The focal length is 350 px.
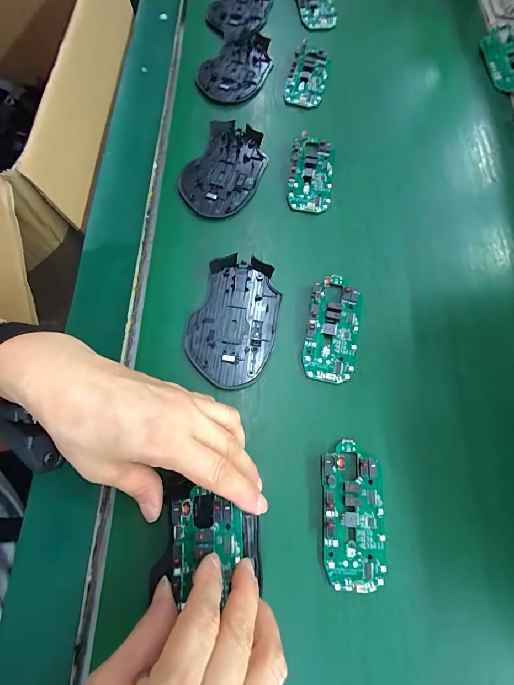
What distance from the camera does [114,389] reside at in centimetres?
19.8

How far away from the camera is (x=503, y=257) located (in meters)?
0.342

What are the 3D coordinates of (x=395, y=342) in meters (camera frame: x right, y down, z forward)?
(0.121, 0.000, 0.309)

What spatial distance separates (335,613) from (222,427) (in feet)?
0.493

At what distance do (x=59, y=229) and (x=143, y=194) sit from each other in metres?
0.087

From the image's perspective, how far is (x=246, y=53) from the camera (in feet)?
1.308

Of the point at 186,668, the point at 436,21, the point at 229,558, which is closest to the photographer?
the point at 186,668

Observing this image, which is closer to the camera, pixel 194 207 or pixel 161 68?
pixel 194 207

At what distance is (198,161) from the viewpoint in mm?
354

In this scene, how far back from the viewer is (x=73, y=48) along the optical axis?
30.4 centimetres

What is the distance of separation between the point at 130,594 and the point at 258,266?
273mm

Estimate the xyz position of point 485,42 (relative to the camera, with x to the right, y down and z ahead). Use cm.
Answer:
(28.1, -37.2, 42.9)

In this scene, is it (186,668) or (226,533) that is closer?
(186,668)

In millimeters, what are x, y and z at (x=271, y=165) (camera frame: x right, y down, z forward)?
(14, -187, 361)

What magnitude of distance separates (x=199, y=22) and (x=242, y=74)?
0.106m

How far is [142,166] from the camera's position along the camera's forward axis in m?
0.340

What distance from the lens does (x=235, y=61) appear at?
0.397 metres

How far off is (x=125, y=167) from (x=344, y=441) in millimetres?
327

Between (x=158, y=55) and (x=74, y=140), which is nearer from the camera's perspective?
(x=74, y=140)

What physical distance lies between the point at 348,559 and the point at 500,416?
0.169 m

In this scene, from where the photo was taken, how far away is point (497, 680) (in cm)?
24.0

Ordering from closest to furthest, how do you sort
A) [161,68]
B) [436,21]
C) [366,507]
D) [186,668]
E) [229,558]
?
[186,668]
[229,558]
[366,507]
[161,68]
[436,21]

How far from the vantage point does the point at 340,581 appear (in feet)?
0.806
